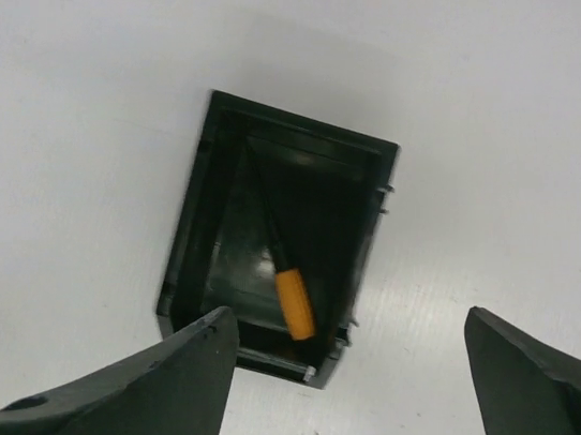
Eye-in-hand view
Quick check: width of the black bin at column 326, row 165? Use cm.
11.7 centimeters
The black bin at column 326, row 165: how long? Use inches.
6.8 inches
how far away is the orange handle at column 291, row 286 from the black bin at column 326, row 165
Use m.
0.097 meters
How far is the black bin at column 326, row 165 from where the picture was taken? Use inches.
14.1 inches
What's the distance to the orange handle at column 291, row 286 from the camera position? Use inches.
13.5 inches
